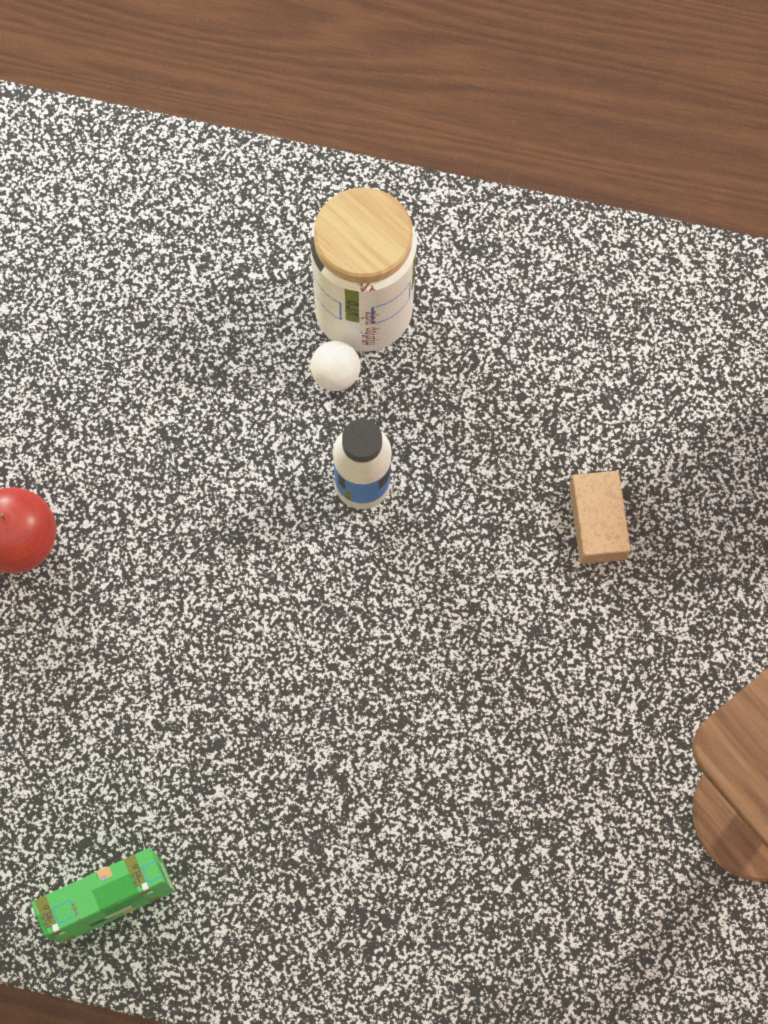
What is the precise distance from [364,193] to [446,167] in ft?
3.125

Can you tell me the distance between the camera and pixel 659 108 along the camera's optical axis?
225.0 cm

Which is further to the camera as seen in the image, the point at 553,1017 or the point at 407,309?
the point at 407,309

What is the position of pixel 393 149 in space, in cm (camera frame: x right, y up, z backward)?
(1.2, 46.6, -222.8)

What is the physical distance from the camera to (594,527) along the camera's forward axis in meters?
1.340

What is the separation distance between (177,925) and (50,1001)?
71.2 cm

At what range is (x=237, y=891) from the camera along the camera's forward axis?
128.1 cm

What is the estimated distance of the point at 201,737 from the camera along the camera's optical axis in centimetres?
131.5

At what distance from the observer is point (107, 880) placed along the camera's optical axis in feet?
3.960

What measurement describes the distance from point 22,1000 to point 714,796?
0.948 meters

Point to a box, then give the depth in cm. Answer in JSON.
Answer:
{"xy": [599, 517], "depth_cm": 134.3}

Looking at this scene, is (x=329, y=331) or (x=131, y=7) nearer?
(x=329, y=331)

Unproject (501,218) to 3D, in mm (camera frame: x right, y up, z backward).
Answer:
(98, 245, -1448)

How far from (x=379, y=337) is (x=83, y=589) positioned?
30.7 cm

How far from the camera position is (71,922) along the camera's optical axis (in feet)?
3.931

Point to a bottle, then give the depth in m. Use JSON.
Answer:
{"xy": [362, 464], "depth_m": 1.288}

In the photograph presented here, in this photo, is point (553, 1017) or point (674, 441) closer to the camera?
point (553, 1017)

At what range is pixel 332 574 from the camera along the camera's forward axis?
4.442 feet

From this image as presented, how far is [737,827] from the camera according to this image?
1.290 meters
